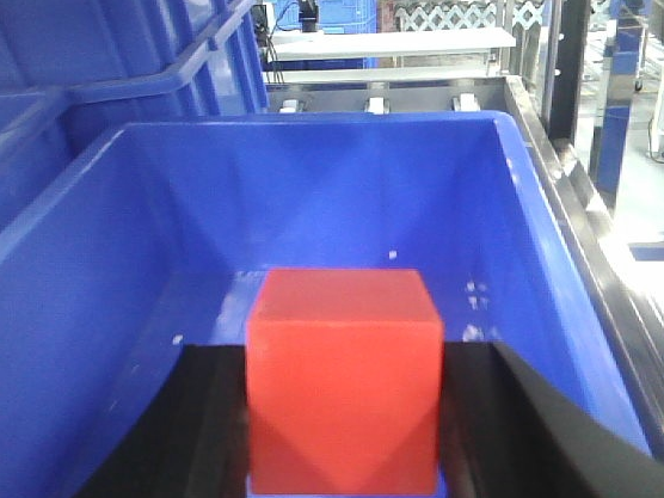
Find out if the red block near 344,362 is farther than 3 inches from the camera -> yes
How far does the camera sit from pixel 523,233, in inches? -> 15.0
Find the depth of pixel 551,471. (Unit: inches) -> 3.1
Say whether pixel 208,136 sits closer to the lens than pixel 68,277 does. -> no
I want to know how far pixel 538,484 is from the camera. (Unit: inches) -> 3.2
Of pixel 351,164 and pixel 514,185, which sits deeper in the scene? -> pixel 351,164
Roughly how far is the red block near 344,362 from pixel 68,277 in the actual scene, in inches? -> 15.6
